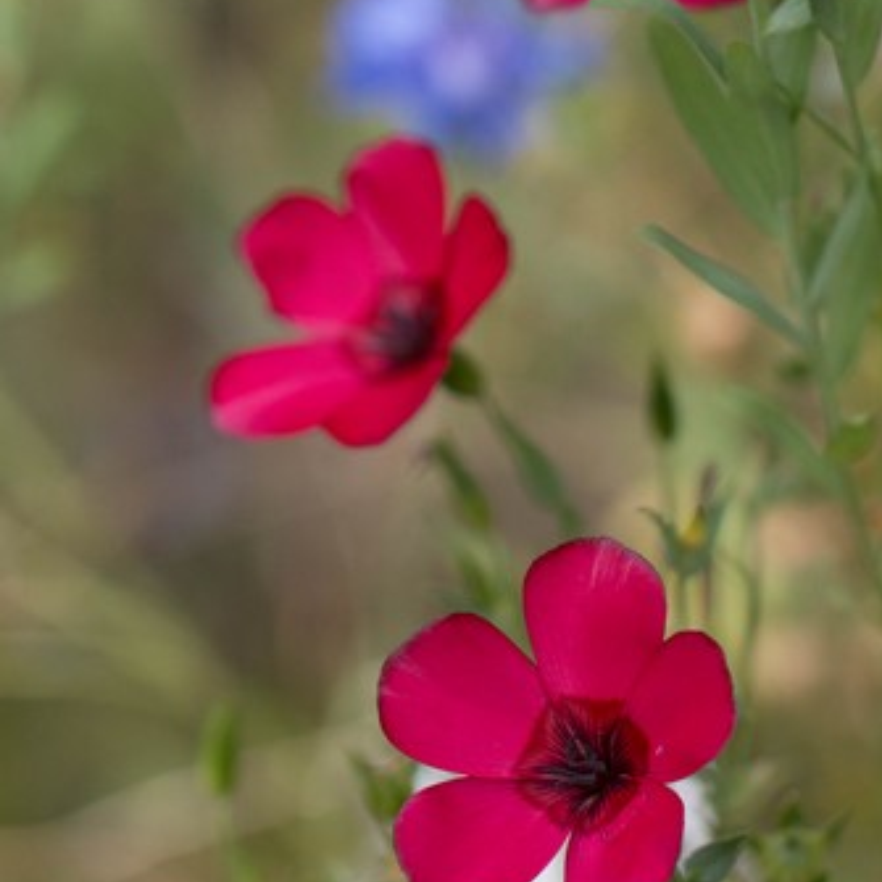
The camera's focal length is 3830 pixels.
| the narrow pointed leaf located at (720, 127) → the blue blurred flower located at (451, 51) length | 222 millimetres |
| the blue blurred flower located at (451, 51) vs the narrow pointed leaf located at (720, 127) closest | the narrow pointed leaf |
